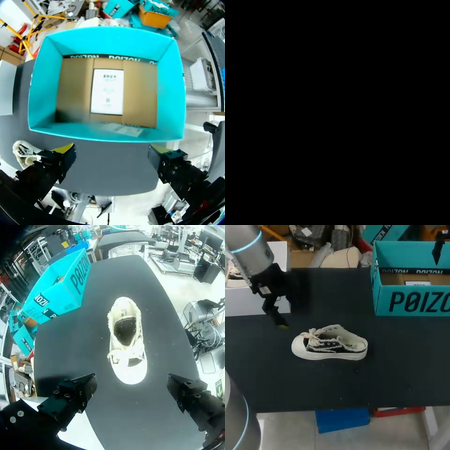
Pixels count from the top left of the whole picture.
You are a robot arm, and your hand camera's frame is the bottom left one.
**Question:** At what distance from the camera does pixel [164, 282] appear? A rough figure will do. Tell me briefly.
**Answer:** The camera is 50 inches from pixel [164, 282].

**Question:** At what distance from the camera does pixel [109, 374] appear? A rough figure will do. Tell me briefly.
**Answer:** The camera is 11 inches from pixel [109, 374].

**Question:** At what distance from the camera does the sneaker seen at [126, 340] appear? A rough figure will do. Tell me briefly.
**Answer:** The camera is 10 inches from the sneaker seen at [126, 340].

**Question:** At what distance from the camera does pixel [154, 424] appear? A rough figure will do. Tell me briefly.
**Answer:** The camera is 8 inches from pixel [154, 424].

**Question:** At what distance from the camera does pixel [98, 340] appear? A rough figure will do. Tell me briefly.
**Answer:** The camera is 13 inches from pixel [98, 340].

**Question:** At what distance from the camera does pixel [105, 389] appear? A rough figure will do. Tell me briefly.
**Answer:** The camera is 11 inches from pixel [105, 389].

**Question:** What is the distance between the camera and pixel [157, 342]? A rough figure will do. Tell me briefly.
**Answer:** Depth: 11 inches.

